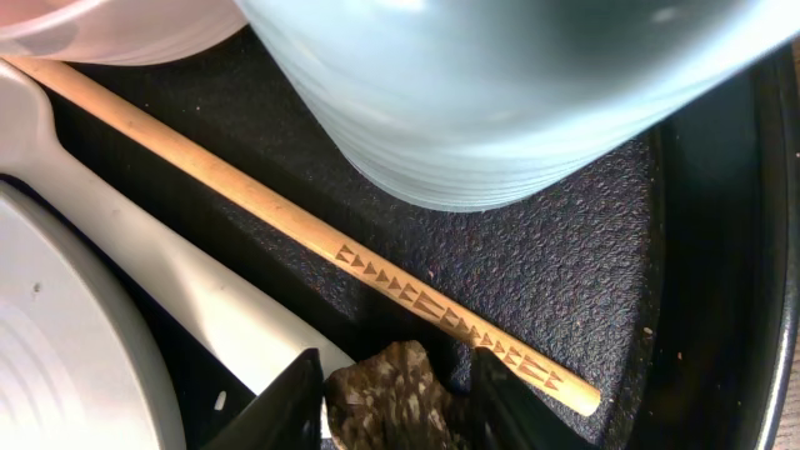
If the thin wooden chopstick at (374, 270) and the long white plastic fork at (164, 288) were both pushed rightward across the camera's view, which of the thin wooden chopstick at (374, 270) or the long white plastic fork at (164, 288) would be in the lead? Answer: The thin wooden chopstick.
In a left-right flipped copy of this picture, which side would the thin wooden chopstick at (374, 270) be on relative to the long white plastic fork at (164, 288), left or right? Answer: Left.
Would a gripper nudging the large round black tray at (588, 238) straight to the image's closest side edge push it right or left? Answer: Right.
